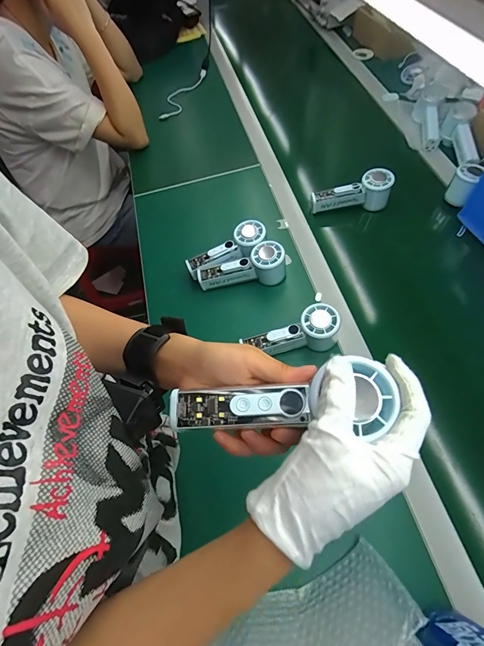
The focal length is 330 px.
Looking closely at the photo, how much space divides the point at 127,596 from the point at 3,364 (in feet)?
0.572

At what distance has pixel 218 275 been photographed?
0.582 m

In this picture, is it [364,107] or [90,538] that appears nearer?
[90,538]

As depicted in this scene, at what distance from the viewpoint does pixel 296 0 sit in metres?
1.082

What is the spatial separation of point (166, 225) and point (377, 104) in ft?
2.174

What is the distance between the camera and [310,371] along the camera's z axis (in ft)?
0.789

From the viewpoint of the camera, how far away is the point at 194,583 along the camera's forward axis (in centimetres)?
21.0

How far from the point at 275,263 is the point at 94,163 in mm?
668

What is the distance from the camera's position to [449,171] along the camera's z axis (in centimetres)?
68.1

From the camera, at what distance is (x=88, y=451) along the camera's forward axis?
21.0 centimetres

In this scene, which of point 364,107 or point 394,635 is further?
point 364,107

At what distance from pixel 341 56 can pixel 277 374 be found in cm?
114.4

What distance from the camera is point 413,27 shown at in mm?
247

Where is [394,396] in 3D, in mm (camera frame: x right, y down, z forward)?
(99, 47, 216)

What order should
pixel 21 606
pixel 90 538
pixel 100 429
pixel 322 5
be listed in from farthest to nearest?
pixel 322 5
pixel 100 429
pixel 90 538
pixel 21 606

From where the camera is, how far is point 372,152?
1034mm

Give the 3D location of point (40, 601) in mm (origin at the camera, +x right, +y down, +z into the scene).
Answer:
(-98, 136, 163)

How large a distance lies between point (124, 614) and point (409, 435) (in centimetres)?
21.5

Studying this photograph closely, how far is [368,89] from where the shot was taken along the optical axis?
0.911m

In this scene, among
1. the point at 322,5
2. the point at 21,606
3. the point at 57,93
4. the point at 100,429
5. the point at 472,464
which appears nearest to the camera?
the point at 21,606

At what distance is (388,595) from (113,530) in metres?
0.273

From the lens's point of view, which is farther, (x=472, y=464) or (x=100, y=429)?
(x=472, y=464)

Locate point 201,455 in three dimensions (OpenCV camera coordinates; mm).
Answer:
(-52, 168, 423)
